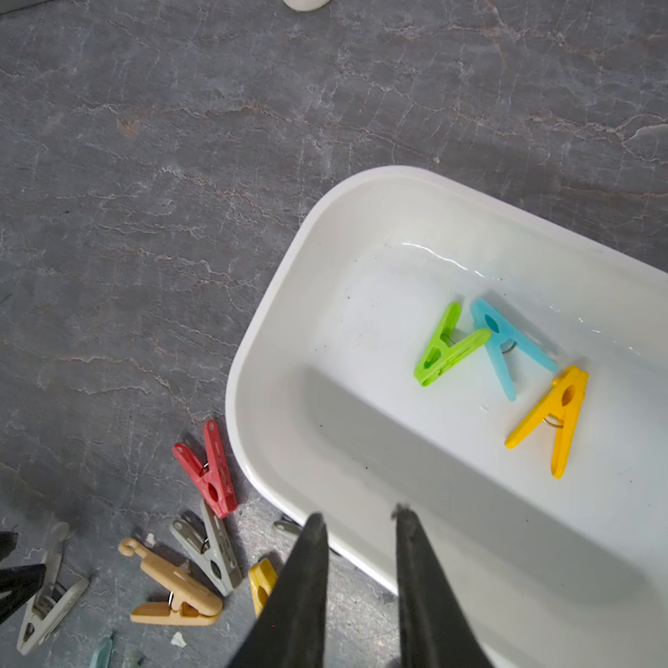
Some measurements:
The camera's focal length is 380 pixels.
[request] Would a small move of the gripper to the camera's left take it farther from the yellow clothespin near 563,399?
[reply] yes
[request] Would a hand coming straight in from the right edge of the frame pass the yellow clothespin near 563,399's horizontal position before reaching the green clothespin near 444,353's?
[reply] yes
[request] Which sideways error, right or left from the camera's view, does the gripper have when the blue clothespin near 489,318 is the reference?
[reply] left
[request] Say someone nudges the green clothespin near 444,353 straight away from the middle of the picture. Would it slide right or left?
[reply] right
